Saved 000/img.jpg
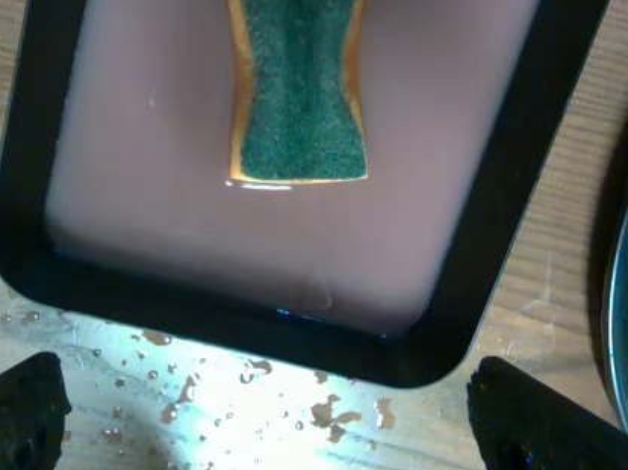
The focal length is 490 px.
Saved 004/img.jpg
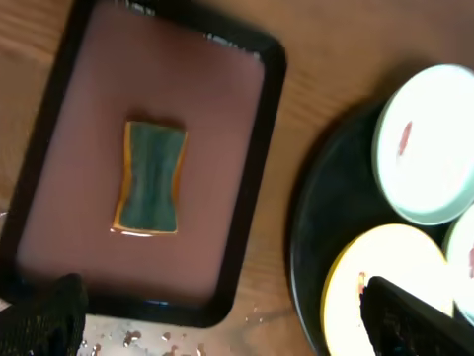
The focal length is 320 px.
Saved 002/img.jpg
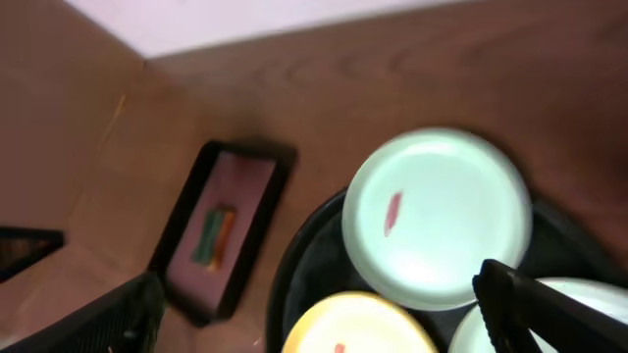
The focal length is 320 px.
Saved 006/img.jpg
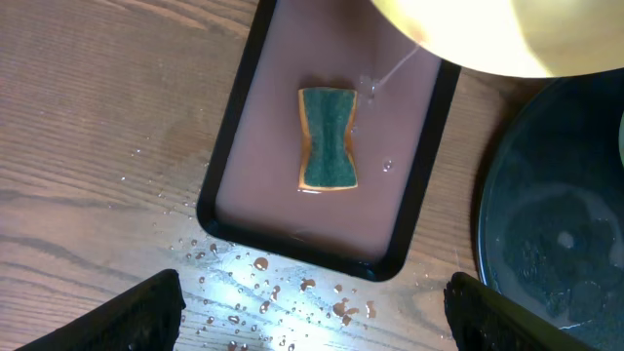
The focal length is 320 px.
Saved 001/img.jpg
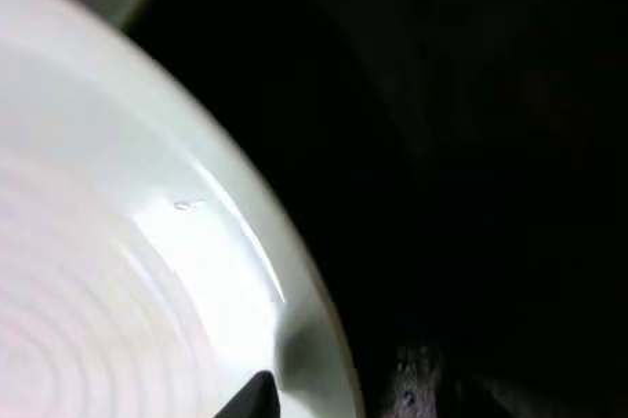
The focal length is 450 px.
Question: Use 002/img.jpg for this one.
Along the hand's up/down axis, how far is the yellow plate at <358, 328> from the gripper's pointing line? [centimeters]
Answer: Down 23.1 centimetres

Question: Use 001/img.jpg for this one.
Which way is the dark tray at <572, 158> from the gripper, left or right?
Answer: Right

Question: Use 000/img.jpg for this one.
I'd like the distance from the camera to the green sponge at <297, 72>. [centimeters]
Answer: 17.9 centimetres

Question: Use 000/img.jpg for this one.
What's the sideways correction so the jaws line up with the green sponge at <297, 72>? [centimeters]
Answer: Right 1.1 centimetres

